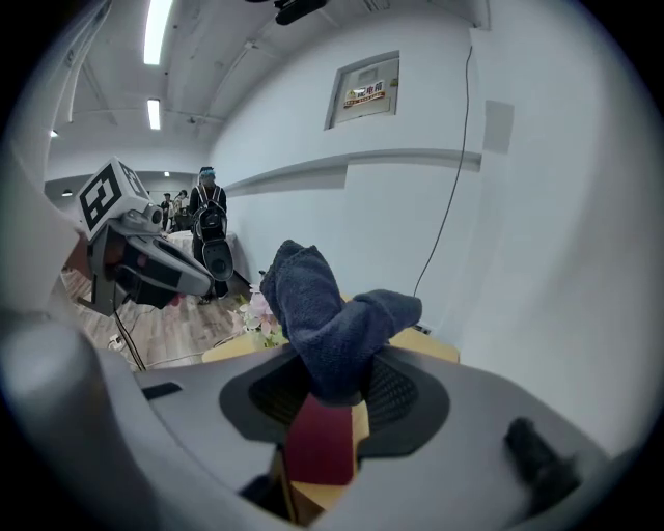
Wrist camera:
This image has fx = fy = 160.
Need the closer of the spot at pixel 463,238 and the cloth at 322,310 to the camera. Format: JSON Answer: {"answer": "cloth at 322,310"}
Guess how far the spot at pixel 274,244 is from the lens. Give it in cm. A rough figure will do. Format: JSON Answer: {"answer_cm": 158}
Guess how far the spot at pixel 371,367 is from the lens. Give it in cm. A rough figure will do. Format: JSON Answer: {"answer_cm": 8}
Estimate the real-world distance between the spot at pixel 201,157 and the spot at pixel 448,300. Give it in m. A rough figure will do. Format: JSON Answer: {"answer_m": 5.32}
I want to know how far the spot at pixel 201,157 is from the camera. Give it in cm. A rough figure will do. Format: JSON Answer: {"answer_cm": 282}
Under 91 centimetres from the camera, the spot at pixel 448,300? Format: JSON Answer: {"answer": true}
